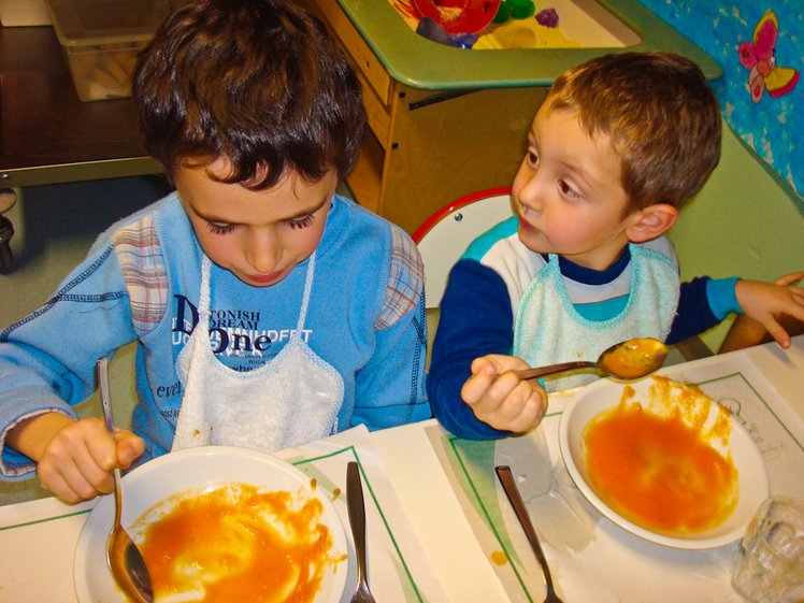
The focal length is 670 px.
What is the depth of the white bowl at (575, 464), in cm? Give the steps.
Edges: (562, 460), (764, 461)
Actual span: about 29.2 cm
Span in the image = sqrt((764 - 562)^2 + (461 - 460)^2) = 202 px
Distance = focal length * actual span / span in the image = 670 * 29.2 / 202 = 96.9 cm
